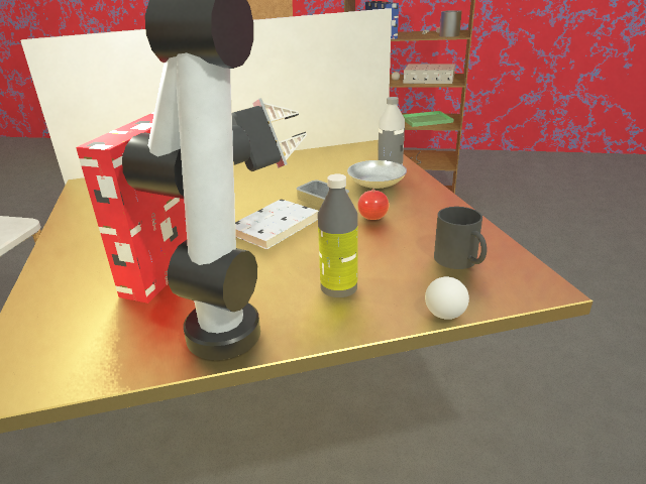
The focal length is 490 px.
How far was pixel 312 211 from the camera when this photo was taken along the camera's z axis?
3.672ft

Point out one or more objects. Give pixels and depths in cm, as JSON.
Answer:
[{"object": "mug", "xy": [459, 238], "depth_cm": 89.7}, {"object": "bowl", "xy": [377, 173], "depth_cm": 133.7}, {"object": "bottle", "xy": [391, 133], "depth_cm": 131.6}, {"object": "ball", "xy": [446, 297], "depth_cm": 76.4}]

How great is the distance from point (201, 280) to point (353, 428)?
86.5cm

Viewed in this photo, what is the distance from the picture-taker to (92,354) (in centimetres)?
74.8

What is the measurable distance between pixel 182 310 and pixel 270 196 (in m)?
0.485

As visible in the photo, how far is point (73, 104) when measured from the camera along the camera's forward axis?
132.1 centimetres

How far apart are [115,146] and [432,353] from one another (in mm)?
1217

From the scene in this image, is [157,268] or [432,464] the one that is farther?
[432,464]

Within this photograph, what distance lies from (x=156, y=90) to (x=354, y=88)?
58.3 cm

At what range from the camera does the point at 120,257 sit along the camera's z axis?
82.6 cm

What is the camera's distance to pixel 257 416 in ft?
4.605

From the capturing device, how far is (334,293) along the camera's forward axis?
859mm

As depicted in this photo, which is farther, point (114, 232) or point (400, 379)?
point (400, 379)

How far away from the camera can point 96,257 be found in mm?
1008

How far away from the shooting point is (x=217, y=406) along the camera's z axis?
1.438 meters

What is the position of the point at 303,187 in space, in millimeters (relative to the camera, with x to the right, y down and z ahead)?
(-49, -138, 1237)

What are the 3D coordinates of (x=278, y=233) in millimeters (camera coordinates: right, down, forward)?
(-94, -18, 1032)

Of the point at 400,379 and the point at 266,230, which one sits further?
the point at 400,379
